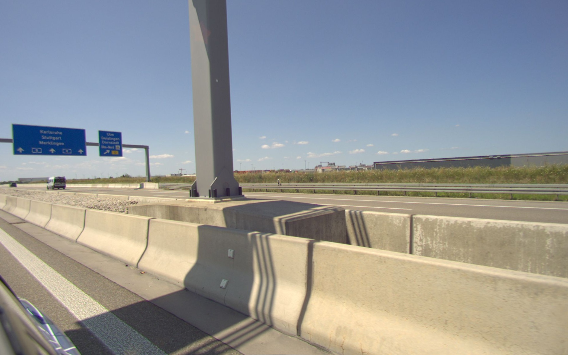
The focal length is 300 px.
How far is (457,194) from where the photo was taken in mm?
19250

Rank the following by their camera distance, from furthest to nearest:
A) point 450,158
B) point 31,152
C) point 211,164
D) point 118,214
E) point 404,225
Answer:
point 450,158 > point 31,152 > point 118,214 > point 211,164 > point 404,225

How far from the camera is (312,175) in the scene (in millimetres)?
29922

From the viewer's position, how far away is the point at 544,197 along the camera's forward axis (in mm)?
16477

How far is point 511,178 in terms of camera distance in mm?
19195

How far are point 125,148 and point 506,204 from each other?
54.0 m

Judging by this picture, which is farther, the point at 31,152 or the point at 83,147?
the point at 83,147

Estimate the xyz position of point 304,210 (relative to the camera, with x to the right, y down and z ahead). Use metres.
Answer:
(0.38, 0.49, 4.44)

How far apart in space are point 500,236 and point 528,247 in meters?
0.28

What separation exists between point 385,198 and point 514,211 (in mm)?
8864

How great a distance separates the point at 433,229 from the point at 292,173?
92.1 feet

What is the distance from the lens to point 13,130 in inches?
1607

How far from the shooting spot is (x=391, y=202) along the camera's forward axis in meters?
17.1

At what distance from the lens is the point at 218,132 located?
562 centimetres

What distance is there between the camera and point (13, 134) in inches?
1608

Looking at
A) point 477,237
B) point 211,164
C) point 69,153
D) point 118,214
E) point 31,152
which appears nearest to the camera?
point 477,237

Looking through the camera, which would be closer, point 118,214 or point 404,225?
point 404,225

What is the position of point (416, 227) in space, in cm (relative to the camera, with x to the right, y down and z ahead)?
(207, 74, 447)

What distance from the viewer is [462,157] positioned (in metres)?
55.1

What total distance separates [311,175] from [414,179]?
10.0 meters

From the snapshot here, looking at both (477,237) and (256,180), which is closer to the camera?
(477,237)

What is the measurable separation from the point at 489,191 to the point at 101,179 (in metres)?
83.5

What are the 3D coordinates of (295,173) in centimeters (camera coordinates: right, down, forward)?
(176, -28, 3231)
